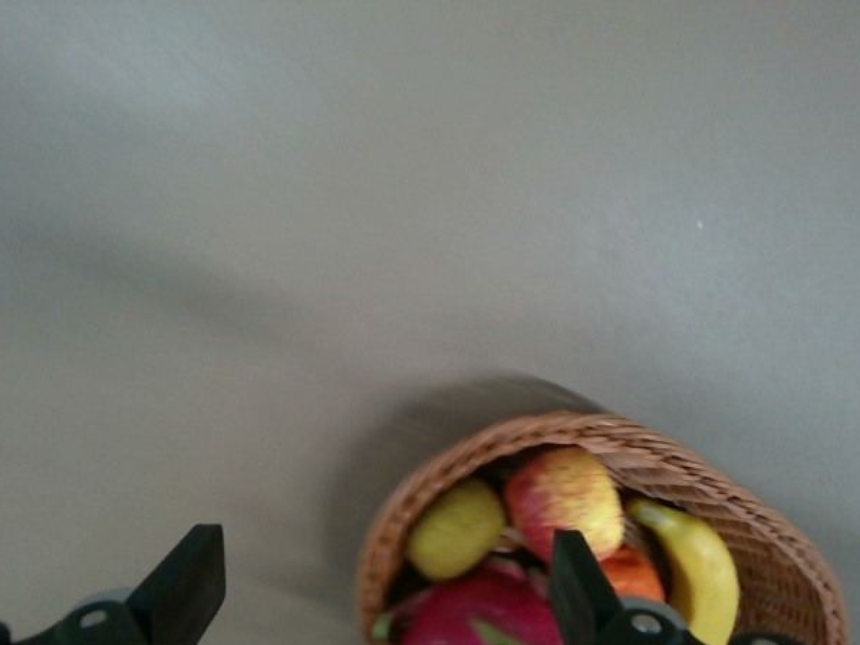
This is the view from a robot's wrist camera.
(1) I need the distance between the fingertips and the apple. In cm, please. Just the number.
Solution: 16.7
